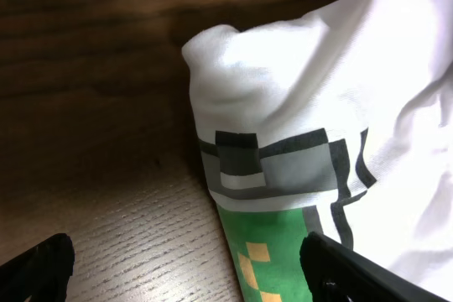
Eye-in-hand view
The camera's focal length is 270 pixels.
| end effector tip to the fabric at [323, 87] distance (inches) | 3.7 |
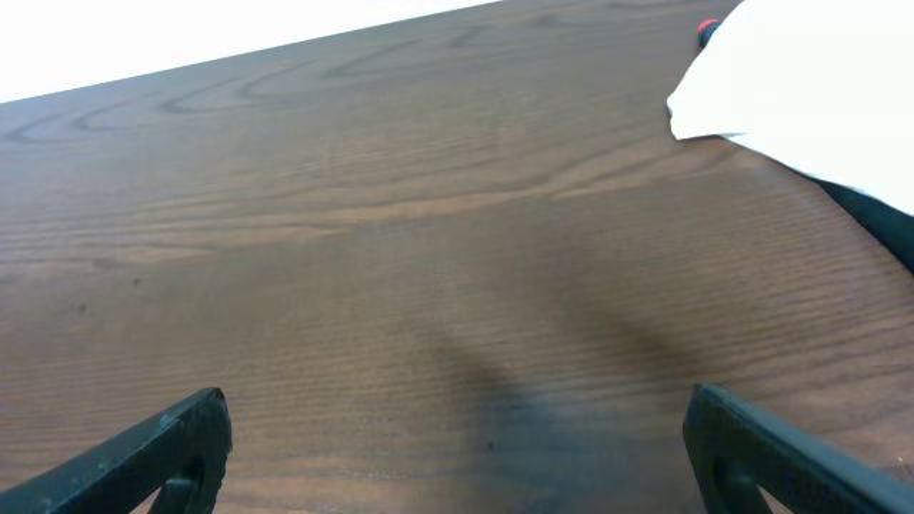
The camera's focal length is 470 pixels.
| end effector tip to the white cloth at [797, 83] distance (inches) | 14.6 |
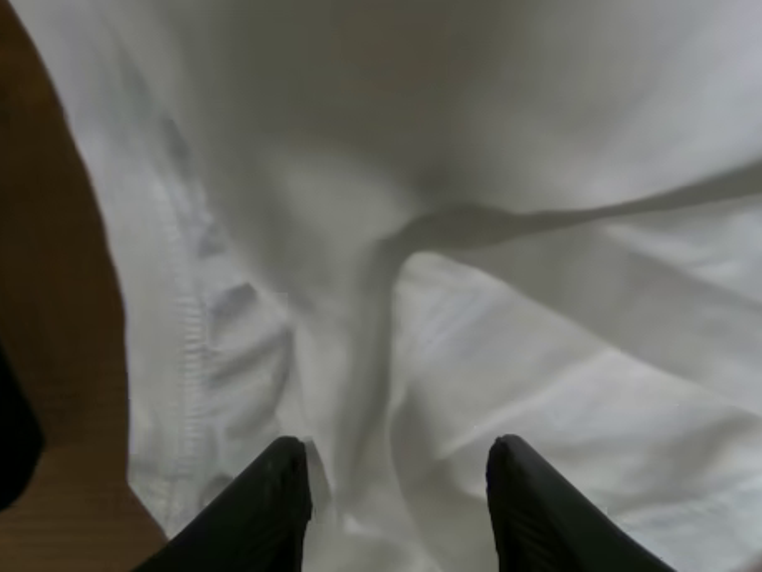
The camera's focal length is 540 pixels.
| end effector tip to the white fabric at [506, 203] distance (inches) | 2.5 |
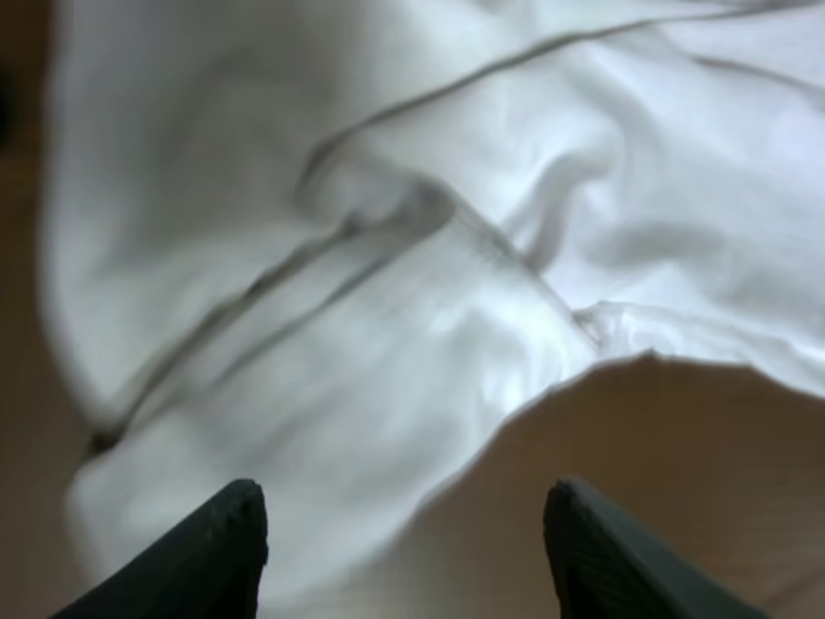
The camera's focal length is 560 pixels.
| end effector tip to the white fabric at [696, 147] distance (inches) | 9.1 |
